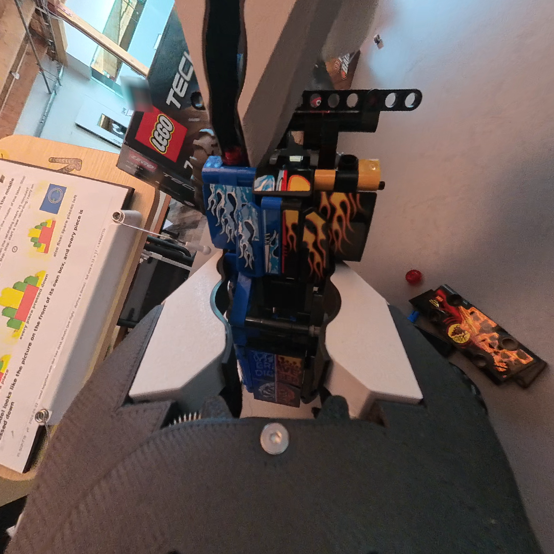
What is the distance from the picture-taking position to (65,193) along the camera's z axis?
0.25 m

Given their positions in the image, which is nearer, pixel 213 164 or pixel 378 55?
pixel 213 164

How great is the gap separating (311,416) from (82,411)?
0.19 metres

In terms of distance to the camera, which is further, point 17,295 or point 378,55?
point 378,55

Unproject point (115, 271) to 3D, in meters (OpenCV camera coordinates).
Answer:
(-0.160, -0.005, 0.230)

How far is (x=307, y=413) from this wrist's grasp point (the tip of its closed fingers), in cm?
15.2

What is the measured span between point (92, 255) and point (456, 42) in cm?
38.5

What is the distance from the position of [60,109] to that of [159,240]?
20.411 ft

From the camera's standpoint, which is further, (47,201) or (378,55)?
(378,55)

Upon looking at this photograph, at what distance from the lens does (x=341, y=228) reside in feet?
0.33

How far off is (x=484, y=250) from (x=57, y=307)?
359mm

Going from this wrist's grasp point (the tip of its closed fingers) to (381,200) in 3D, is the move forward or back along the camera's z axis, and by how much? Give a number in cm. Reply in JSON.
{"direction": "forward", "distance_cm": 6.1}

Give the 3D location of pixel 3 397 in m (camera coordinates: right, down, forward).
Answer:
(-0.259, 0.114, 0.220)

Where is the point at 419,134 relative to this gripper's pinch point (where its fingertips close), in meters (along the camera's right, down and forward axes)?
(0.123, -0.108, 0.050)

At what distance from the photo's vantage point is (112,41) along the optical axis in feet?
14.78

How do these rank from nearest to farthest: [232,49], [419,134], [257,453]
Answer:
[257,453] < [232,49] < [419,134]

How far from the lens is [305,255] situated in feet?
0.35

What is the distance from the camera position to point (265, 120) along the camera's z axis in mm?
84

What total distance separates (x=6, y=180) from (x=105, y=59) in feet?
23.79

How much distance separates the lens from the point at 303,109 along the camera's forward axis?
0.330 ft

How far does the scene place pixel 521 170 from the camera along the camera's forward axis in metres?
0.14

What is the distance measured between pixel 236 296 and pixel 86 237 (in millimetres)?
216

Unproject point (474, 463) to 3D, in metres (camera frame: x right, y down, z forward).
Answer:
(0.041, 0.039, 0.049)

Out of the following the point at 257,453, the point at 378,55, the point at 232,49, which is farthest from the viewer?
the point at 378,55

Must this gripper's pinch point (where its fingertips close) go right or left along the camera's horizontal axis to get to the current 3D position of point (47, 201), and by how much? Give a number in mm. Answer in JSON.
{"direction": "left", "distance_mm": 246}

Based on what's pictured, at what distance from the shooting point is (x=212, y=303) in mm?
92

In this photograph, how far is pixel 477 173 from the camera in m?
0.16
